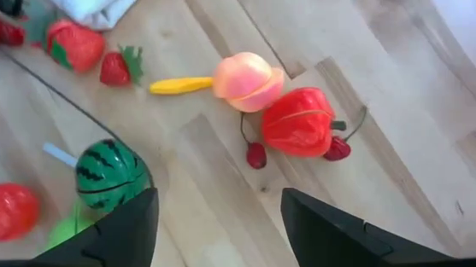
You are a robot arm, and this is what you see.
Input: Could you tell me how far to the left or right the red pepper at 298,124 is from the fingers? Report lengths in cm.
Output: Right 6.6 cm
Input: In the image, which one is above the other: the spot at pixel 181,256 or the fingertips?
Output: The fingertips
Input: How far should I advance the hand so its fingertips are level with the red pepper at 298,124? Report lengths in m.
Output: 0.116 m
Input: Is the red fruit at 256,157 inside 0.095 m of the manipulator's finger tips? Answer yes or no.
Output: No
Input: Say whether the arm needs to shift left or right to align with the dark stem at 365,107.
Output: Right
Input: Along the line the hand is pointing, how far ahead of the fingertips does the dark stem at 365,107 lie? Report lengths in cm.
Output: 16.3 cm
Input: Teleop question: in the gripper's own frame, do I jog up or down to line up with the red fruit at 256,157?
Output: Down
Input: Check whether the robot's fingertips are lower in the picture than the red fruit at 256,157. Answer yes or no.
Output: Yes
